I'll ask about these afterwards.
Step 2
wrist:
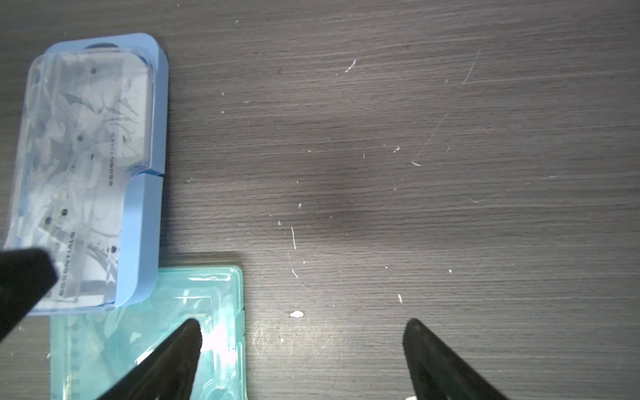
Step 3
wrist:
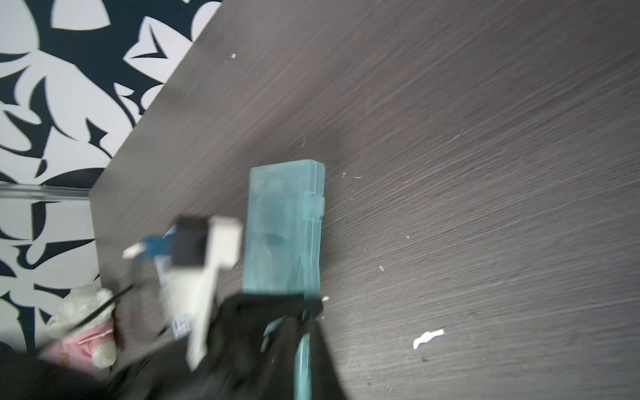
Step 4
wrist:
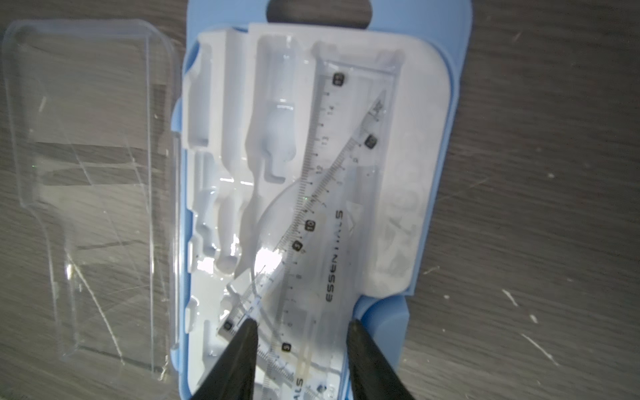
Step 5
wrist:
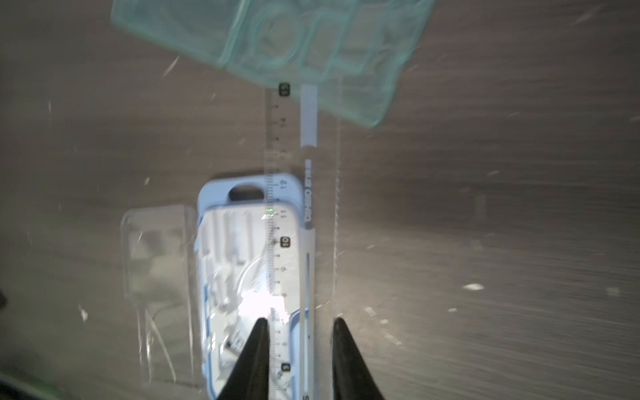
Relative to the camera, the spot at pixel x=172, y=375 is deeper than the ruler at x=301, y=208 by 1.9 in.
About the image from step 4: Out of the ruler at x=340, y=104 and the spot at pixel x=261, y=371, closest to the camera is the ruler at x=340, y=104.
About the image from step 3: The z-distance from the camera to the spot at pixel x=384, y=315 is 9.6 in.
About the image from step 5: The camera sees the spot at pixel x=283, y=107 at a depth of 8.0 in.
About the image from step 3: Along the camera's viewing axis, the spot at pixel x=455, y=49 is 8.3 in out.
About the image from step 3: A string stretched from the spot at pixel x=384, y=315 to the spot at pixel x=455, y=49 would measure 10.2 in.
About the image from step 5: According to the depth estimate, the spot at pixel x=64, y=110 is 10.9 in from the camera.
